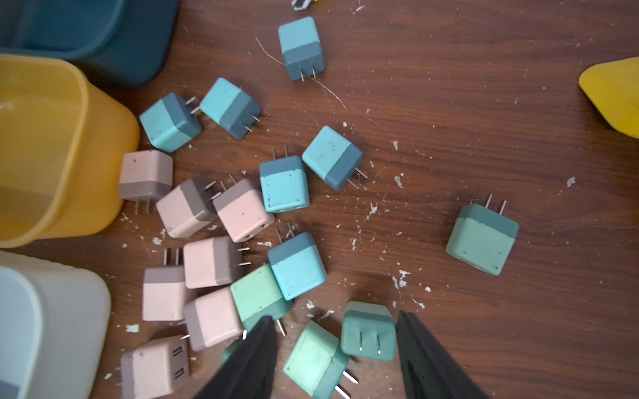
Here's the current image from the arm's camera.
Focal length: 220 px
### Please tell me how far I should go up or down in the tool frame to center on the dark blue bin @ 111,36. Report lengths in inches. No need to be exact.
Move 5 in up.

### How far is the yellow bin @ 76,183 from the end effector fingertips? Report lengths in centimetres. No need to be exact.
About 27 cm from the yellow bin @ 76,183.

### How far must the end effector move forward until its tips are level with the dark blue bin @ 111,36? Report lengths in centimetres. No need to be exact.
The dark blue bin @ 111,36: 20 cm.

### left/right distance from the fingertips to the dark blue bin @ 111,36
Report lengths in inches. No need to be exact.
Best guess: 9 in to the left.

